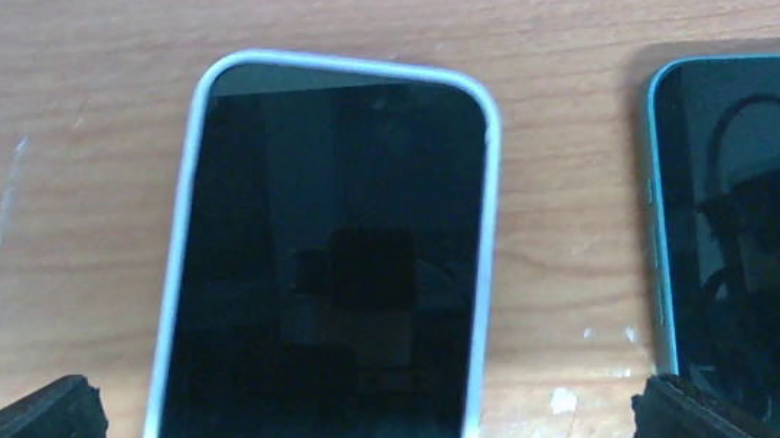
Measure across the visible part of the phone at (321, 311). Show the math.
Actual size ~ 7.7 cm
Edges: (164, 294), (486, 329)
Apparent size = sqrt((486 - 164)**2 + (329 - 294)**2) = 324 px
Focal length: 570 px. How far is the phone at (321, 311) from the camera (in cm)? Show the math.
Depth = focal length * actual size / apparent size = 570 * 7.7 / 324 = 13.5 cm
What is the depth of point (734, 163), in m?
0.142
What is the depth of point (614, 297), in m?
0.146
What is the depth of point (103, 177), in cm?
14.5
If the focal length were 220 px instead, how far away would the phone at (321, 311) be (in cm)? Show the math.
Depth = focal length * actual size / apparent size = 220 * 7.7 / 324 = 5.2 cm
